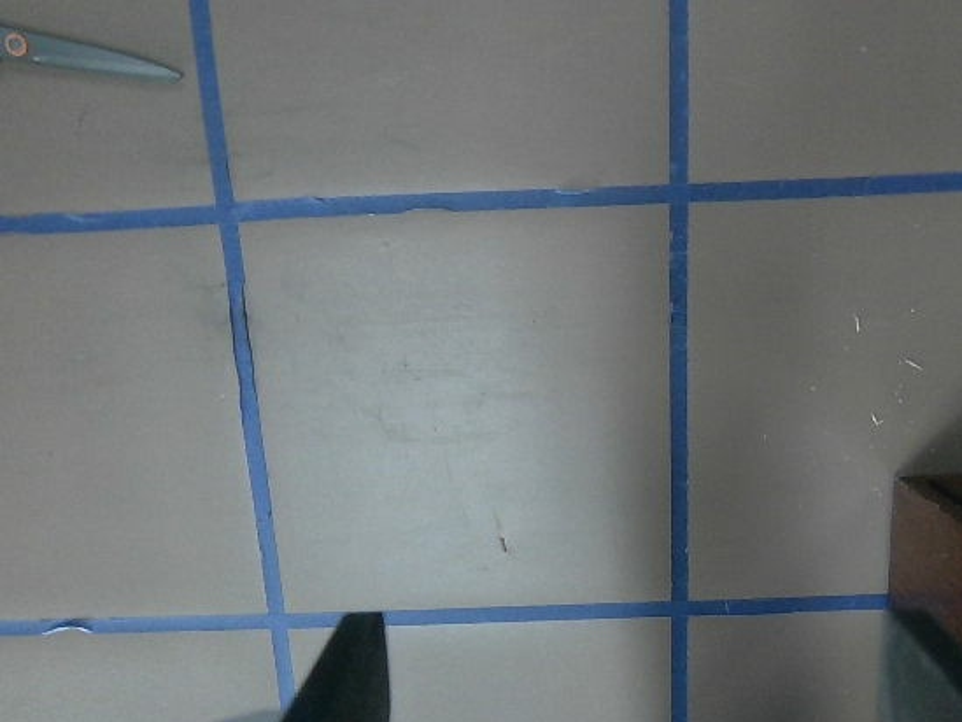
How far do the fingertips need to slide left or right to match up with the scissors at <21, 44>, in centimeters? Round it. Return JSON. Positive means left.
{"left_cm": 30}

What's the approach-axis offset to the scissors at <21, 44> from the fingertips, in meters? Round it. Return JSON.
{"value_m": 0.29}

